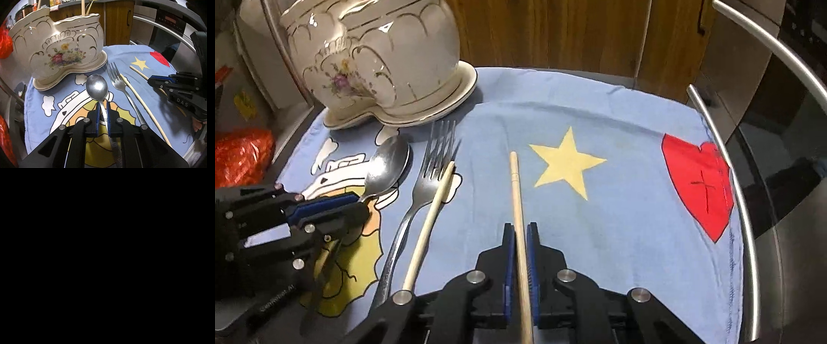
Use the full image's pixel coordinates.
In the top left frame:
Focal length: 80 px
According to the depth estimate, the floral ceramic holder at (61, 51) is 4.1 in from the camera.
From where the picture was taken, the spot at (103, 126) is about 4.3 in away.
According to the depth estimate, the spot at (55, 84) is 5.2 in from the camera.
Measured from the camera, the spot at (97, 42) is 4.6 in away.
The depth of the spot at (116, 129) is 2.7 in.
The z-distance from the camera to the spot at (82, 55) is 4.8 in.
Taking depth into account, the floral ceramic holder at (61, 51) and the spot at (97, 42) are 2.3 in apart.
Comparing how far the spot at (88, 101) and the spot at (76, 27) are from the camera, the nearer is the spot at (76, 27).
